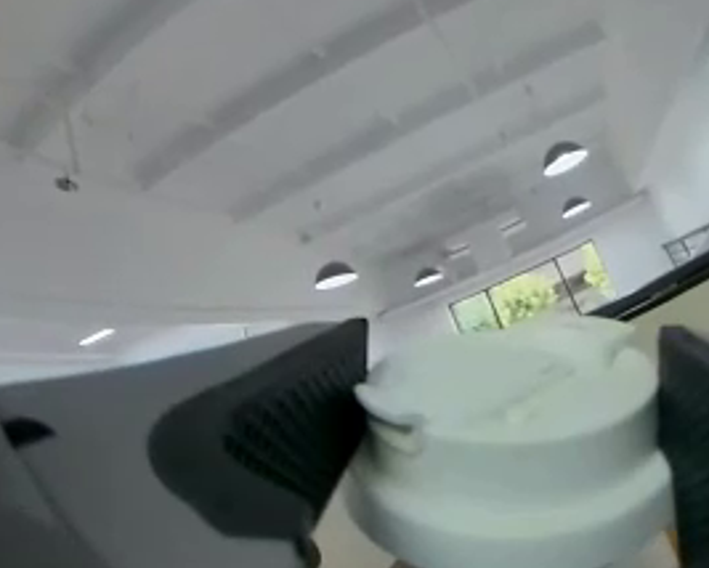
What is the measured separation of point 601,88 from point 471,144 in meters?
2.032

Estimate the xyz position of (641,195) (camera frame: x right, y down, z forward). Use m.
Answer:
(4.399, -1.137, 5.110)

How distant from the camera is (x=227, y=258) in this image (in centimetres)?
605.6

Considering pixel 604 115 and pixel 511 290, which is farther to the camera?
pixel 511 290

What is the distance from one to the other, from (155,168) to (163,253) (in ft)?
4.085

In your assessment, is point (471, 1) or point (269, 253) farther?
point (269, 253)

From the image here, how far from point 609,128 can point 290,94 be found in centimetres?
467.1

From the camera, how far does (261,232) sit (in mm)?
6272

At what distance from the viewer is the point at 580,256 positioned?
18.573 feet

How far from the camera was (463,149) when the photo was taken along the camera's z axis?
16.761 ft

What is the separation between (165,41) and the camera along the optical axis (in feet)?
9.414

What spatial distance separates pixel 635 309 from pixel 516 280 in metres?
6.090

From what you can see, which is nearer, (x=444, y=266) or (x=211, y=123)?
(x=211, y=123)

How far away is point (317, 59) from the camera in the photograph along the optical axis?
335.3 cm

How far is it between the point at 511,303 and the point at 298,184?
12.306ft

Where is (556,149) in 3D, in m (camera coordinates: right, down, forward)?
(1.922, -1.235, 3.412)

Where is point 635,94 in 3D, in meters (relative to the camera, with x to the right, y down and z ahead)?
(3.191, -2.059, 3.469)

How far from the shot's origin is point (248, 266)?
637.8cm

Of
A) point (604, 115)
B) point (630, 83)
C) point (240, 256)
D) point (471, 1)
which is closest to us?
point (471, 1)

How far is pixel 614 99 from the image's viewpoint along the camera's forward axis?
4197 millimetres

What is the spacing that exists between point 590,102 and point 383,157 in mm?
3019

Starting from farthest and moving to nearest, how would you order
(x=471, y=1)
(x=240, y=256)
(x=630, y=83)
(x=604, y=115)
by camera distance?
1. (x=240, y=256)
2. (x=604, y=115)
3. (x=630, y=83)
4. (x=471, y=1)

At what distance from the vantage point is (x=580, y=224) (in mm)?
5705
